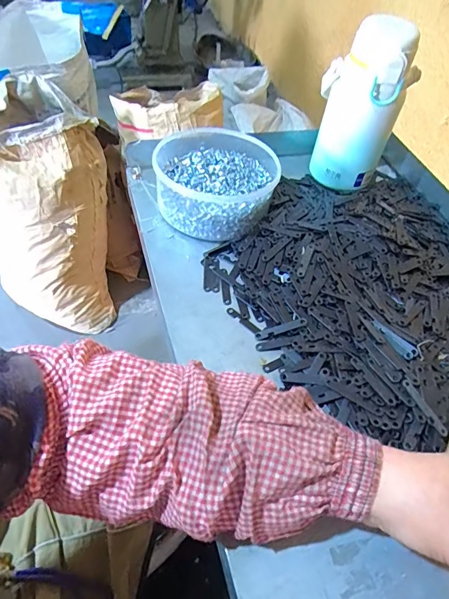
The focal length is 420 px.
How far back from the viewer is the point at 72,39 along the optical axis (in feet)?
5.172

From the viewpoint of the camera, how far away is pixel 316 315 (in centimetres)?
41.9

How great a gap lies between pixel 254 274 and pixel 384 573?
0.288 metres

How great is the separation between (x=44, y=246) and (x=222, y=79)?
1397 mm

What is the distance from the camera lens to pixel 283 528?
0.266 meters

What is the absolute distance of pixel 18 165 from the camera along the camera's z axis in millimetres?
1080

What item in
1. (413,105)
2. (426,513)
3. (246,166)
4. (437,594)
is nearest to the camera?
(426,513)

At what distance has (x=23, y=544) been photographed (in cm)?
42.1

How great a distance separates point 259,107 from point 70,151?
4.443 feet

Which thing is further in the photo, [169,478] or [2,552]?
[2,552]

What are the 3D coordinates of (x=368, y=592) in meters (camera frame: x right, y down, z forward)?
(0.097, 0.199, 0.283)

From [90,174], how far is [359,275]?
0.908 meters

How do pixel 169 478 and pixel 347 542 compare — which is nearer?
pixel 169 478

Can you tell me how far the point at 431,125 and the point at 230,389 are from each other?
5.144 ft

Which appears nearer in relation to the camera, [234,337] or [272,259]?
[234,337]

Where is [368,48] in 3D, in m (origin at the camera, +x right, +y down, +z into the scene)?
(0.163, -0.284, 0.473)

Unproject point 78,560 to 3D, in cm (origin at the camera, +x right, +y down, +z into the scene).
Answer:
(-14.9, 26.6, 42.6)

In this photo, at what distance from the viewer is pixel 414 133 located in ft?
5.167

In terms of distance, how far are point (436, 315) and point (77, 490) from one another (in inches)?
14.82

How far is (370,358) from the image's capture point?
378 mm

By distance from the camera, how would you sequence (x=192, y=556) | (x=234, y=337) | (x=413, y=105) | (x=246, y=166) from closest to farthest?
(x=234, y=337), (x=246, y=166), (x=192, y=556), (x=413, y=105)

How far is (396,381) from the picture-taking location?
1.188 ft

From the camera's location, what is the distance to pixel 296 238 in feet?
1.606
